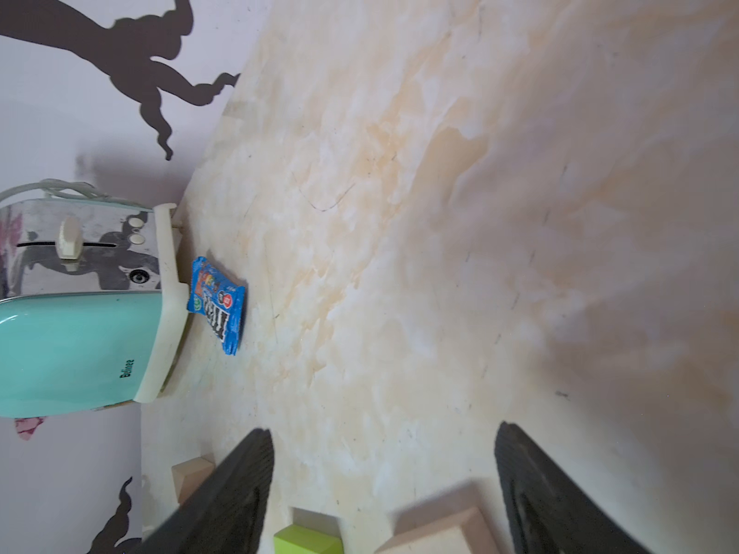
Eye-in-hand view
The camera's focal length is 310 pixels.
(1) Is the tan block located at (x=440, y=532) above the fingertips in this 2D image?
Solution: No.
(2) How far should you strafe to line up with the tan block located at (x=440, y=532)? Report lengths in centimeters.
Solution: Should be 2.3 centimeters right.
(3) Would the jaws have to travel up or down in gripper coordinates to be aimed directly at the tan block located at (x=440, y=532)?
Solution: Move the gripper down.
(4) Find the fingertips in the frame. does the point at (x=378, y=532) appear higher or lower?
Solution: The point at (x=378, y=532) is lower in the frame.
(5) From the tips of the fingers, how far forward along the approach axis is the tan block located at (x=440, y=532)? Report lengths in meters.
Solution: Approximately 0.006 meters.
